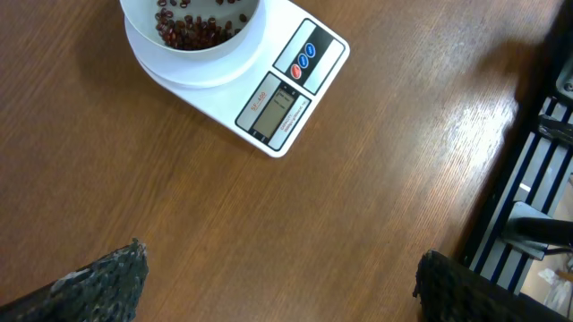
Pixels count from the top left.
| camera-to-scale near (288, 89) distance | 12.2 inches. |
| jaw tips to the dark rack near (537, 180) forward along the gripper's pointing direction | 8.2 inches. |
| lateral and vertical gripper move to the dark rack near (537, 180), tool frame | Right by 11.0 inches, down by 3.4 inches. |
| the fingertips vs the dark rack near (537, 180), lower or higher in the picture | Lower. |
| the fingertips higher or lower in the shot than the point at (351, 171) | Lower. |
